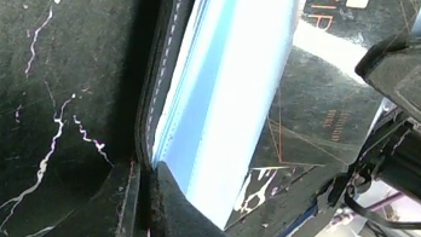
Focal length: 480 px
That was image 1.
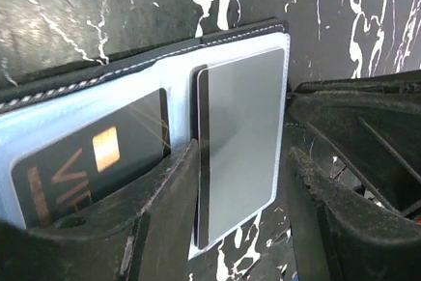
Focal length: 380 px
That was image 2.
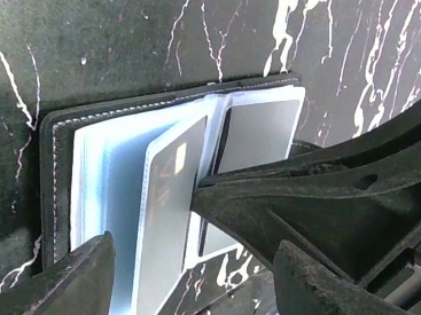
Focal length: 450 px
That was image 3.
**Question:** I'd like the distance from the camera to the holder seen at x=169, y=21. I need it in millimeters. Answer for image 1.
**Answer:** 118

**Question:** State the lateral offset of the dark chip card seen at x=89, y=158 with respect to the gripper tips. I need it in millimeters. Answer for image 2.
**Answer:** 44 to the left

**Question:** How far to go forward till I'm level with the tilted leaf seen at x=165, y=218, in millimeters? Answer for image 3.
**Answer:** 28

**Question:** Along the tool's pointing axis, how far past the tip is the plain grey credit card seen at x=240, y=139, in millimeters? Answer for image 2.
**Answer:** 17

